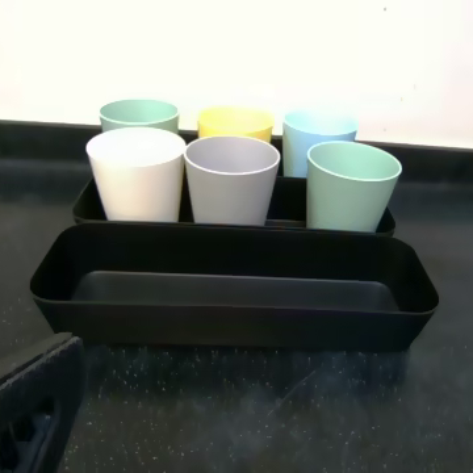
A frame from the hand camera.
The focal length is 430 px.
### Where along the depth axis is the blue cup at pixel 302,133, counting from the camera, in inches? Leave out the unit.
15.8

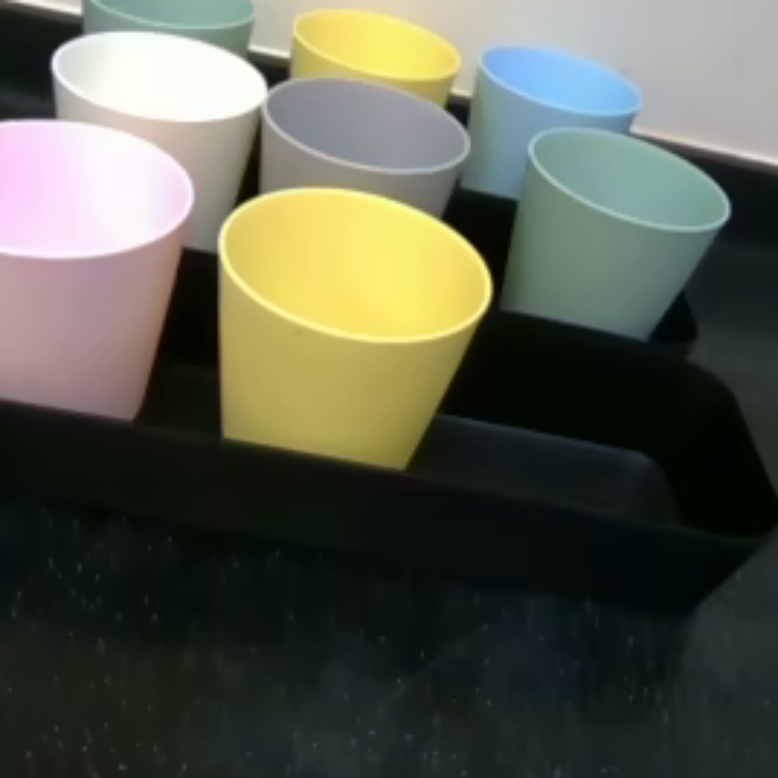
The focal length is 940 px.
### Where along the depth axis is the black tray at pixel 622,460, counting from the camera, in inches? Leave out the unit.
13.6

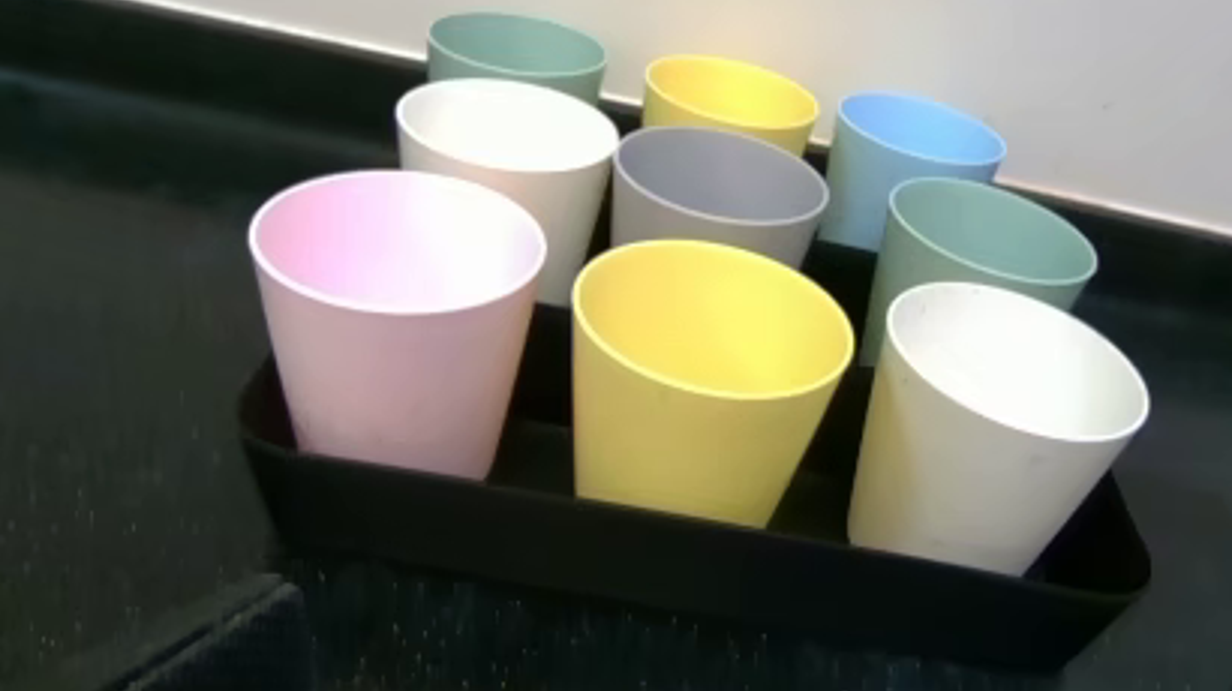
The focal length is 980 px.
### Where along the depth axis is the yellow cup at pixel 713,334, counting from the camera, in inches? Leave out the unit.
11.5

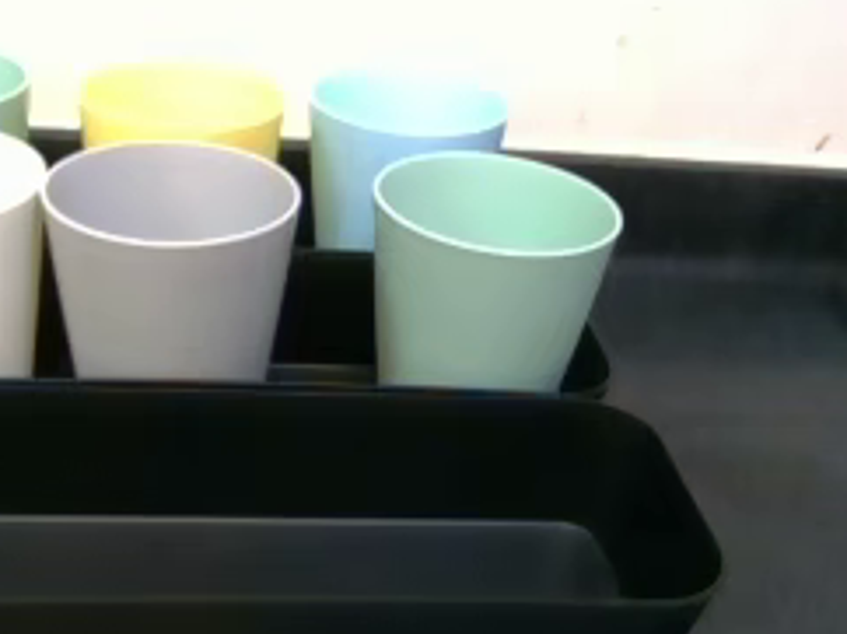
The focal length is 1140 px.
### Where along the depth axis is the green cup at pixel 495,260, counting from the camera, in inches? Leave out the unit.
12.7

